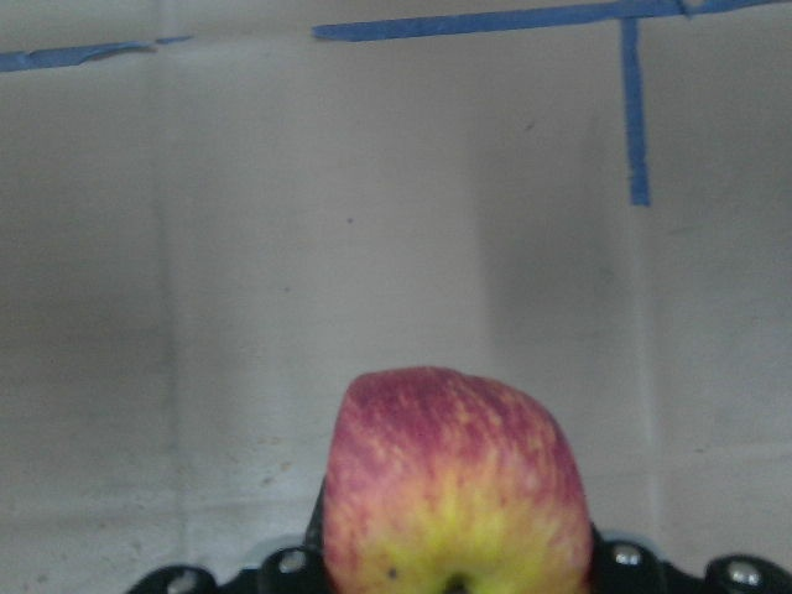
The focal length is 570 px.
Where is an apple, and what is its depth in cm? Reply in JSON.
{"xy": [454, 495], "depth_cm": 9.8}
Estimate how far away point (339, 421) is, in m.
0.123
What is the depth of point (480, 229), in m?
0.298
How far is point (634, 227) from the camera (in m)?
0.299
